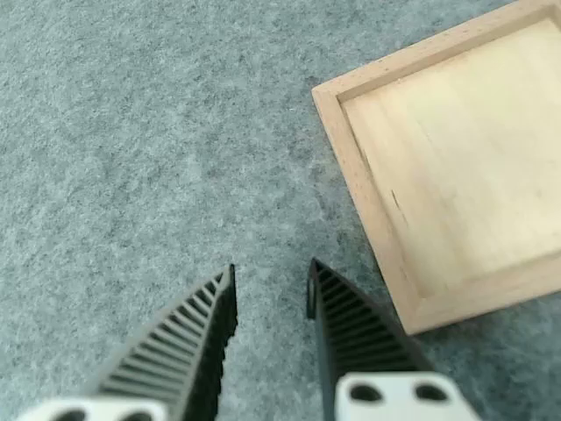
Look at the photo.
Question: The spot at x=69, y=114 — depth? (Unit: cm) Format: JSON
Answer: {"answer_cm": 24.6}

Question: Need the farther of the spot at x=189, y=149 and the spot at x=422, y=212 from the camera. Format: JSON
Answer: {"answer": "spot at x=189, y=149"}

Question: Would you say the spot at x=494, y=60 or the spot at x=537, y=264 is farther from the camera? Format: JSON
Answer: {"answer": "spot at x=494, y=60"}

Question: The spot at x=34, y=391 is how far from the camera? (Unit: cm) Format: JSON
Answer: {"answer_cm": 18.5}

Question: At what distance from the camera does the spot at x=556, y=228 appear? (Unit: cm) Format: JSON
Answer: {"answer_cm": 14.0}

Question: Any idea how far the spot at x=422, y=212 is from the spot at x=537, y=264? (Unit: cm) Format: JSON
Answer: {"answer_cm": 4.2}

